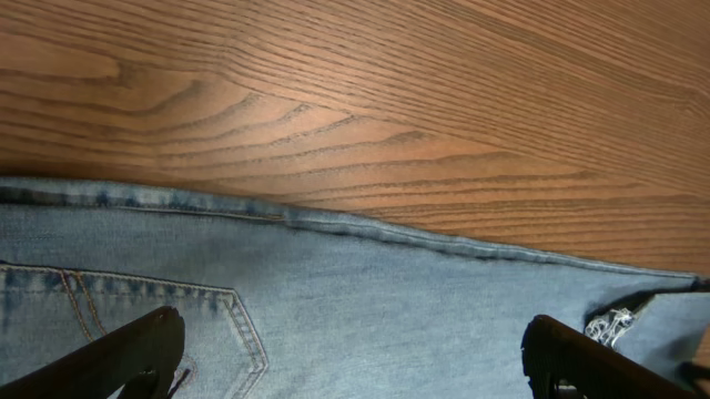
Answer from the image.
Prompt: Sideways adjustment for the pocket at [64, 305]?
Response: Relative to the jaws, the side-to-side position of the pocket at [64, 305] is 160 mm left.

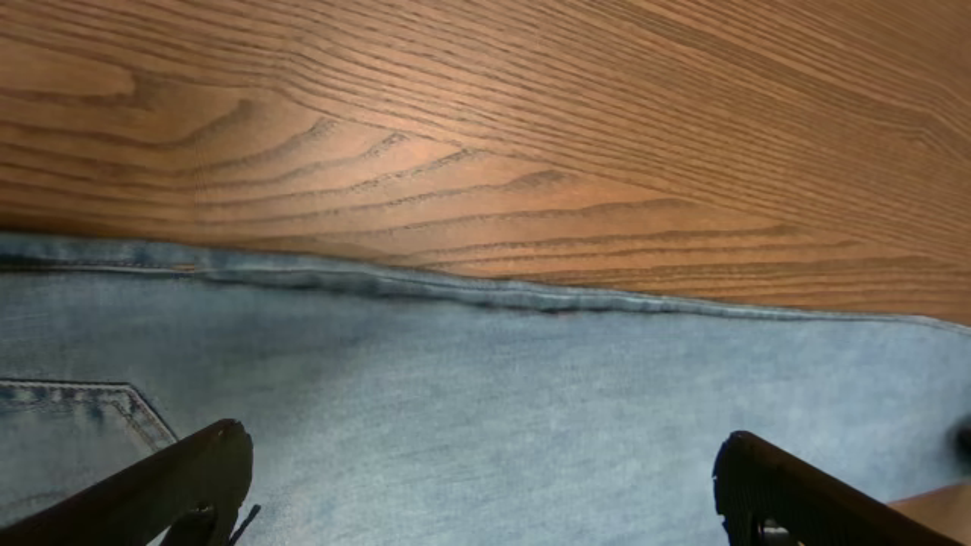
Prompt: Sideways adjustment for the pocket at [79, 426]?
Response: Relative to the jaws, the side-to-side position of the pocket at [79, 426] is 163 mm left.

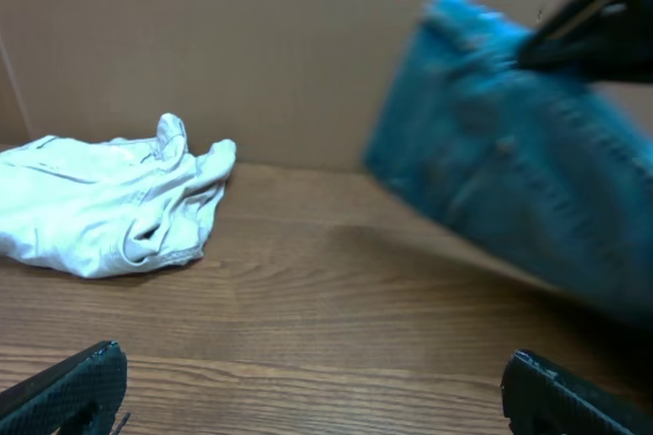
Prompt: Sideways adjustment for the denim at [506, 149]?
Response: Relative to the jaws, the side-to-side position of the denim at [506, 149] is 137 mm right.

